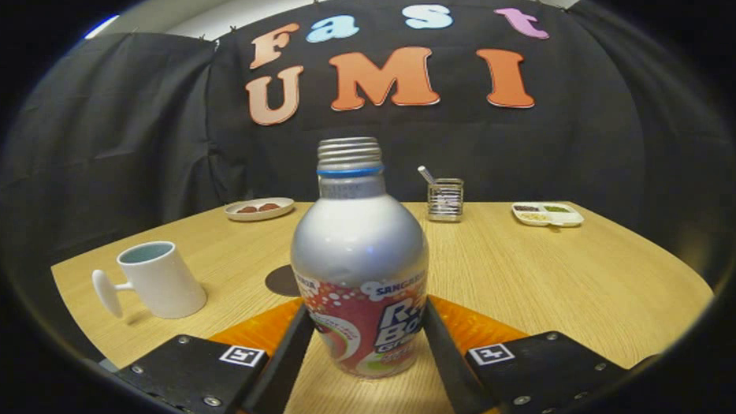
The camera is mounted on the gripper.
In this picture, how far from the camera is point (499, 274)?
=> 12.2 inches
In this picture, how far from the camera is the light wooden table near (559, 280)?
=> 10.4 inches
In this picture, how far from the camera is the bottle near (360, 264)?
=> 3.8 inches
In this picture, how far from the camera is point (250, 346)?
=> 3.3 inches
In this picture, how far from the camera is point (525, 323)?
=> 7.9 inches
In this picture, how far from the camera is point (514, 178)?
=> 33.9 inches
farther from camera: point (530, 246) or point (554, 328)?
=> point (530, 246)
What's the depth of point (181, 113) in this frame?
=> 35.2 inches
